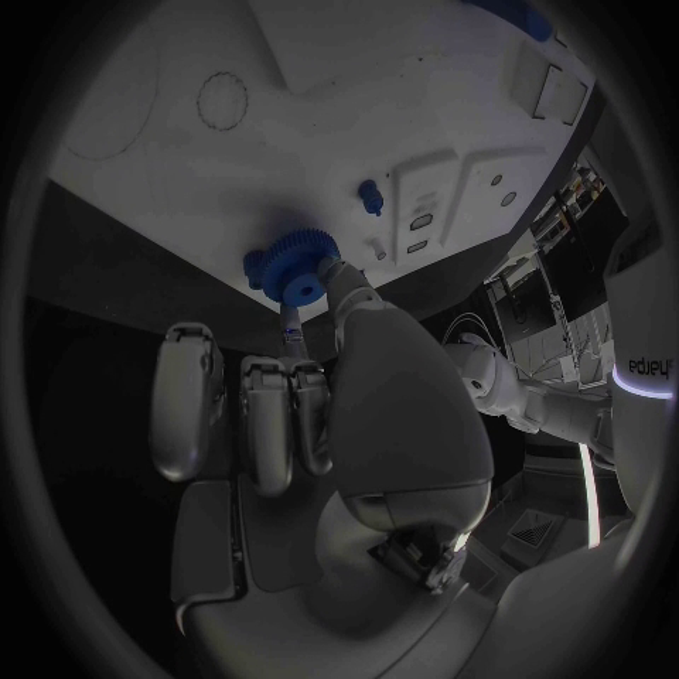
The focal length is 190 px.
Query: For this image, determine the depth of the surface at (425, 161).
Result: About 102 mm
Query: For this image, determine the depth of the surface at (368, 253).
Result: About 196 mm
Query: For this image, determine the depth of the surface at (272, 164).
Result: About 86 mm
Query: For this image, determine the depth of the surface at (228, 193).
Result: About 89 mm
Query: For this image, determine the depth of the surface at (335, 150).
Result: About 90 mm
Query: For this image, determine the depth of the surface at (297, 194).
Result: About 109 mm
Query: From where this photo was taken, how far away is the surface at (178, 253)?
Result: About 106 mm
